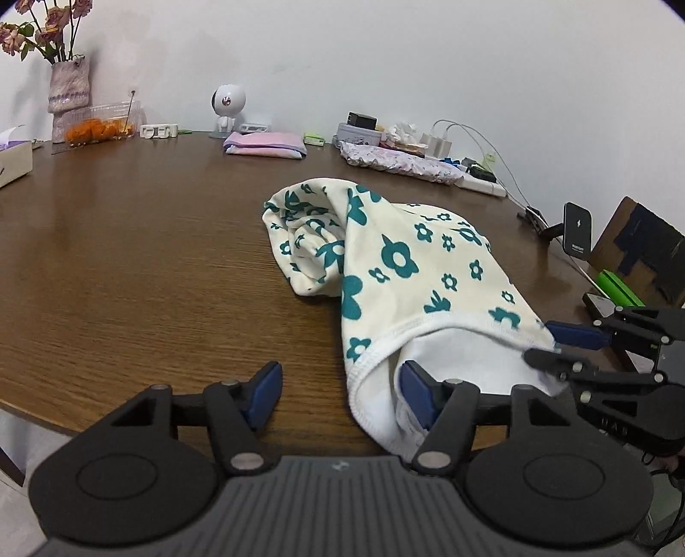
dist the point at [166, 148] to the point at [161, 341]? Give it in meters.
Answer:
0.477 meters
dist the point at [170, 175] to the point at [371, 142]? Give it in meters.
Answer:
0.476 meters
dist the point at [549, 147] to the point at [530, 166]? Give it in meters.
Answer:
0.095 meters
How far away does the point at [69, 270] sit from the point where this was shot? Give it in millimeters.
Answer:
I'd say 177 millimeters.
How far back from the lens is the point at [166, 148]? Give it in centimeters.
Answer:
Roughly 47.5 centimeters from the viewpoint.
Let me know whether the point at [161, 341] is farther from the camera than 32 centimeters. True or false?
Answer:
false
